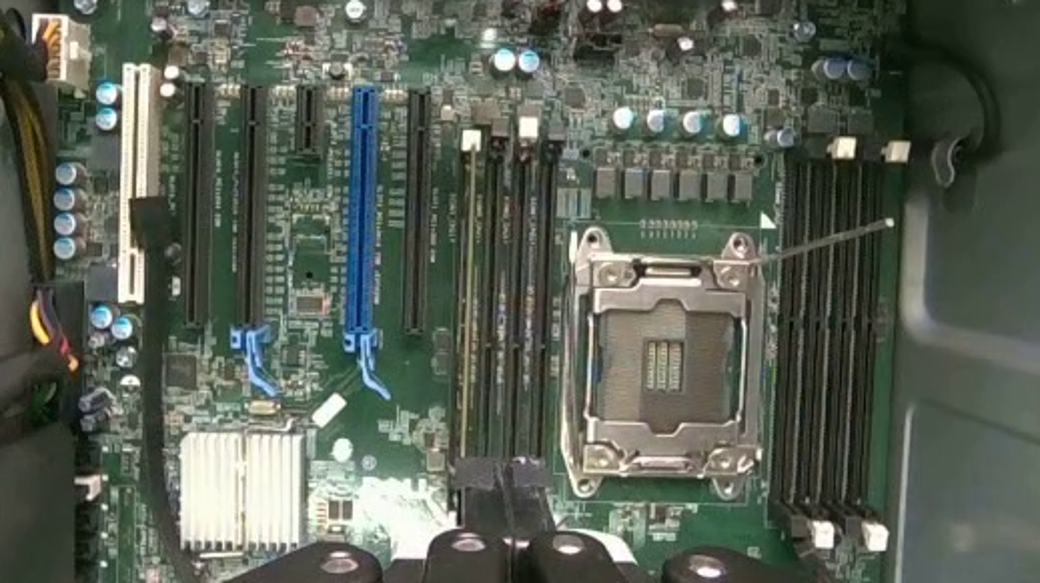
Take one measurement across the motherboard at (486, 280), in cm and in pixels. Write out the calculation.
Actual span ≈ 30.8 cm
Endpoints: (87, 290), (896, 271)
Span in pixels = √((896 - 87)² + (290 - 271)²) = 809 px
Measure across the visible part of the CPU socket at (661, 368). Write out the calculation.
Actual span ≈ 8.3 cm
Endpoints: (659, 476), (665, 257)
Span in pixels = √((665 - 659)² + (476 - 257)²) = 219 px
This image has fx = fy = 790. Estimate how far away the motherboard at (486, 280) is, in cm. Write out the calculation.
Depth = focal length · actual span / span in pixels = 790 · 30.8 / 809 = 30.1 cm
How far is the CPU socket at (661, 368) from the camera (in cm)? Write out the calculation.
Depth = focal length · actual span / span in pixels = 790 · 8.3 / 219 = 29.9 cm
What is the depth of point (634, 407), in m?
0.299
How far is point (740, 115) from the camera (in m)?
0.300
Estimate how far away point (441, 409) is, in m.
0.300
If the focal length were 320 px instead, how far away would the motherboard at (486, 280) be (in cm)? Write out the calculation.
Depth = focal length · actual span / span in pixels = 320 · 30.8 / 809 = 12.2 cm
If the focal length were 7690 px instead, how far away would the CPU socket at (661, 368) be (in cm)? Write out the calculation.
Depth = focal length · actual span / span in pixels = 7690 · 8.3 / 219 = 291.4 cm
